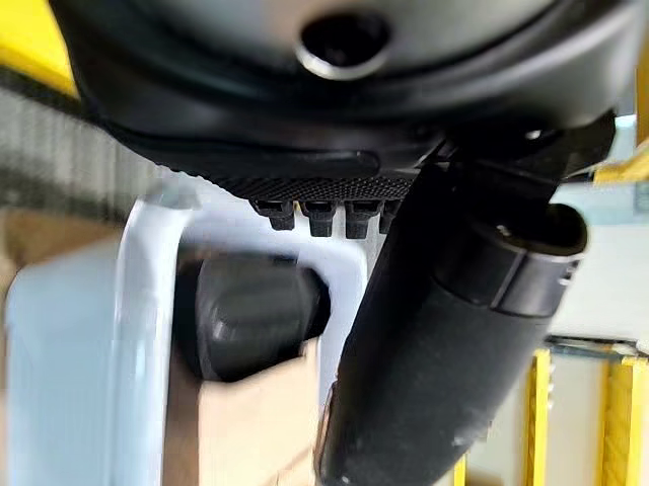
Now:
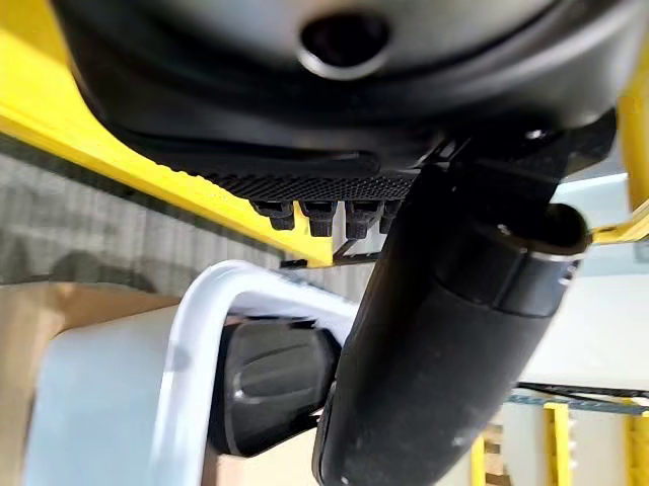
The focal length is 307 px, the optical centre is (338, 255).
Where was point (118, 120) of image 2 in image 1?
on the gripper
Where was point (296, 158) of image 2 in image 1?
on the gripper
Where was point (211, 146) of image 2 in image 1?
on the gripper
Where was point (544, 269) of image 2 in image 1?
on the gripper
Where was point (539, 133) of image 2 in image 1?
on the gripper
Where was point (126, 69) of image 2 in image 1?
on the gripper
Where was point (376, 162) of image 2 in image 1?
on the gripper
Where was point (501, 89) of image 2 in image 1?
on the gripper
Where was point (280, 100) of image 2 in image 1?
on the gripper
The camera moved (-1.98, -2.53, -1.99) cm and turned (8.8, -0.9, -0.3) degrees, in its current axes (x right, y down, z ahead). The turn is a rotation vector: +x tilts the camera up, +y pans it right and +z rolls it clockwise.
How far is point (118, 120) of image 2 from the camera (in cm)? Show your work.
Match in image 1: it moves with the camera, so can't triangulate
Depth by eye ~ 5.5 cm
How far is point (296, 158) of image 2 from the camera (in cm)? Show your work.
Match in image 1: it moves with the camera, so can't triangulate
Depth by eye ~ 6.2 cm
